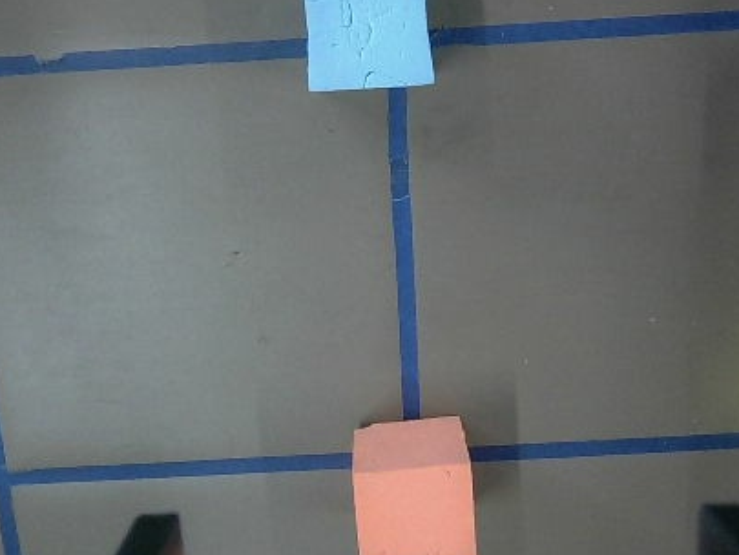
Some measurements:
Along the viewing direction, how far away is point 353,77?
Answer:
38.8 cm
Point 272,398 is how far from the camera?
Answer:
49.5 cm
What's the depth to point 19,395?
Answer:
49.7 cm
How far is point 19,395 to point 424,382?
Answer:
23.4 cm
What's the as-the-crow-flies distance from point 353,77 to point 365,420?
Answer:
20.7 cm
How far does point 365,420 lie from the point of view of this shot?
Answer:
49.7 cm
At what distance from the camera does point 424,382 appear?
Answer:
49.1 cm
